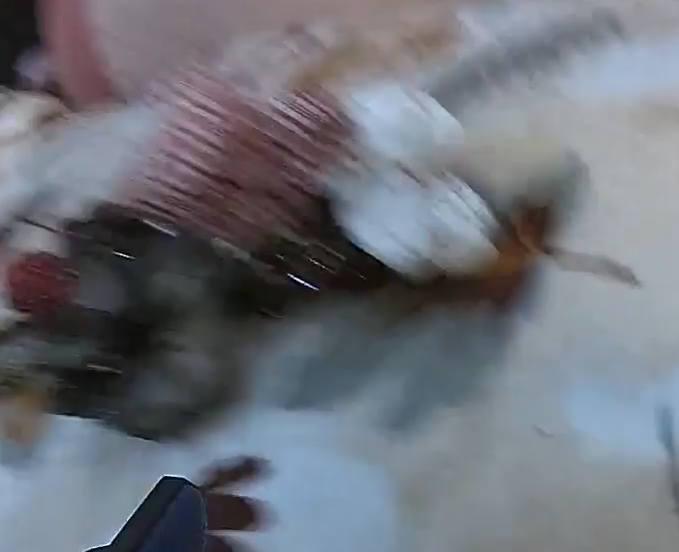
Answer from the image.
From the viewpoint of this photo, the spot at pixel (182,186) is 21.2 centimetres away.
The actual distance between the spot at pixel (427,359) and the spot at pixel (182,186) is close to 10.6 centimetres.
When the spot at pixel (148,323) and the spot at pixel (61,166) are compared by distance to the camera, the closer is the spot at pixel (148,323).
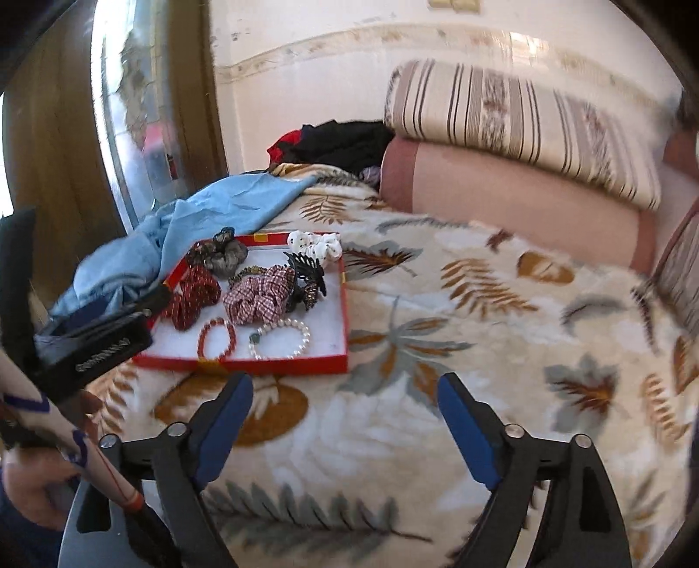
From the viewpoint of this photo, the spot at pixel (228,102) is 92.9 centimetres away.
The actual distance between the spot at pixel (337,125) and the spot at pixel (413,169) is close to 36.9 centimetres.
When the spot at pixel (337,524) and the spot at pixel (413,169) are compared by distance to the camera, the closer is the spot at pixel (337,524).
